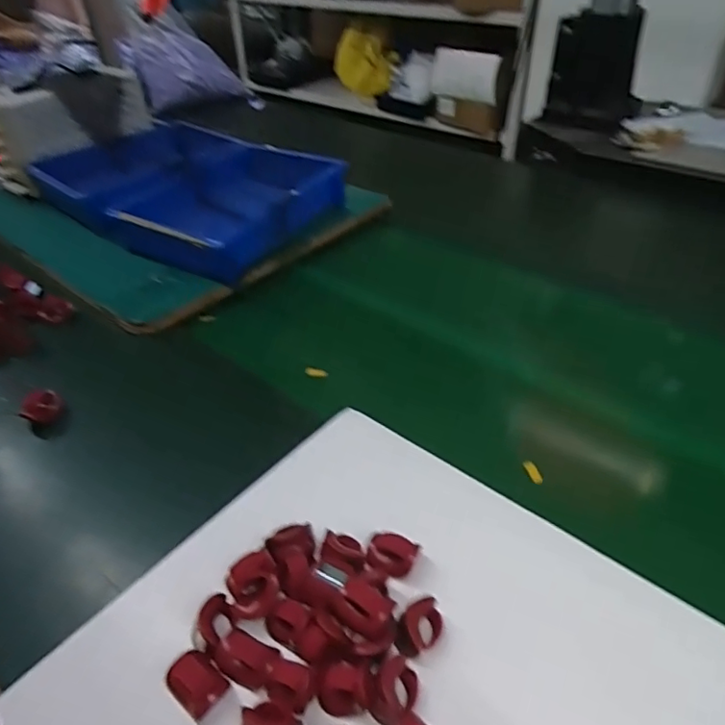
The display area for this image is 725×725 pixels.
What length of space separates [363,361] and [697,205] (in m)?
0.91

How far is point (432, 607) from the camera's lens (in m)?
0.40

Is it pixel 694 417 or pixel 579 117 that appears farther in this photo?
pixel 694 417

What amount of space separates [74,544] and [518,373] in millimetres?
1135

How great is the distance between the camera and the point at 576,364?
1.43 meters

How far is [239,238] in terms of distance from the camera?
30.04 inches

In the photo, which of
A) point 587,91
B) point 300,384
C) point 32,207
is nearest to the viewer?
point 300,384

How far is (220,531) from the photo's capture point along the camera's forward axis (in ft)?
1.53

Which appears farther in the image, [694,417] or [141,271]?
[694,417]

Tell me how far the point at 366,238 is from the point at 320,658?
24.26 inches

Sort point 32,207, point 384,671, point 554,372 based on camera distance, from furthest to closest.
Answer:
point 554,372 → point 32,207 → point 384,671

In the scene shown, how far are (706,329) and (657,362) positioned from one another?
12.6 cm

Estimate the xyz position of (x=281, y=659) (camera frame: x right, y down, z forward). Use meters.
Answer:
(-0.055, 0.201, 0.369)

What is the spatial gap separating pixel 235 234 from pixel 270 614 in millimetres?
532

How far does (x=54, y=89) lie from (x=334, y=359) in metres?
0.65

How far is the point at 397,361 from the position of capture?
31.93 inches

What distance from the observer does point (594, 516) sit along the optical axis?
4.744 feet

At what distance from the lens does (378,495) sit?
562 mm

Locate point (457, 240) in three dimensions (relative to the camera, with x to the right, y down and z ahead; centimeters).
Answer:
(23.7, -30.3, 140.6)

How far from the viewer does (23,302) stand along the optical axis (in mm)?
693

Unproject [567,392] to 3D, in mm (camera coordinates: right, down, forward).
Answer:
(532, 80, 1442)

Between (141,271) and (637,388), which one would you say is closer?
(141,271)

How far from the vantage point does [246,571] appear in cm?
41.5
